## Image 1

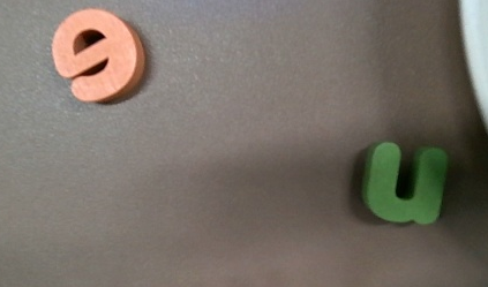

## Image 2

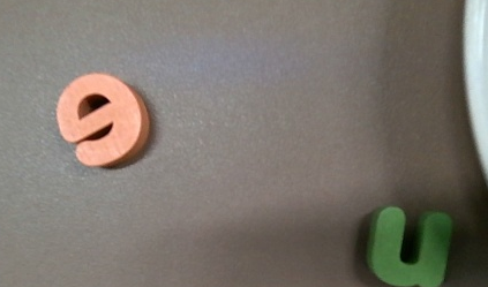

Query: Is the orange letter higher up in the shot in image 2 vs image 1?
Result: no
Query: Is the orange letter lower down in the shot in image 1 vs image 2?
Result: no
